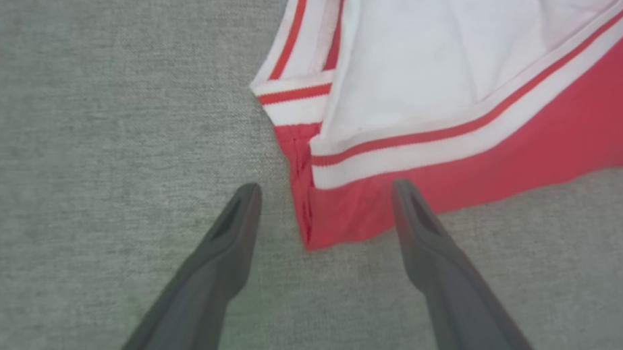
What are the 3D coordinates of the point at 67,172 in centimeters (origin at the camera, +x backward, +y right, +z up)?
(-12.2, -8.5, 0.1)

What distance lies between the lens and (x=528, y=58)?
0.420 feet

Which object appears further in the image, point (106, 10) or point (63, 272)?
point (106, 10)

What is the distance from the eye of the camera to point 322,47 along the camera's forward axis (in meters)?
0.132

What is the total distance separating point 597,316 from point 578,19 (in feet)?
0.411

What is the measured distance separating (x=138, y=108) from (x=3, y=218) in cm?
5.8

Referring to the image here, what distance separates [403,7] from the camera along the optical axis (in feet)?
0.402

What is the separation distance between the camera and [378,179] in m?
0.116

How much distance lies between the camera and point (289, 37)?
13.4 cm

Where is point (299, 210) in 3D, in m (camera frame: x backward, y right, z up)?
(-0.117, -0.004, -0.012)

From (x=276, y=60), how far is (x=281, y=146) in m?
0.037

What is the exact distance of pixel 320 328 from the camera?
0.384ft

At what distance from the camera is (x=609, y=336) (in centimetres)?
12.2

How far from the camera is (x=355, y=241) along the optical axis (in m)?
0.120

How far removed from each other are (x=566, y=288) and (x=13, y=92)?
0.740 feet

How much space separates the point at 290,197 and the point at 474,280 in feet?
0.234

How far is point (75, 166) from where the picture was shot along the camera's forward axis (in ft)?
0.401

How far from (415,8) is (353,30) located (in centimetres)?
2.8

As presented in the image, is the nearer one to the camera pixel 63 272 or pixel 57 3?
pixel 63 272

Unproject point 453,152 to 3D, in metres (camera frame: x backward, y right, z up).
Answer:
(-0.117, 0.052, 0.008)
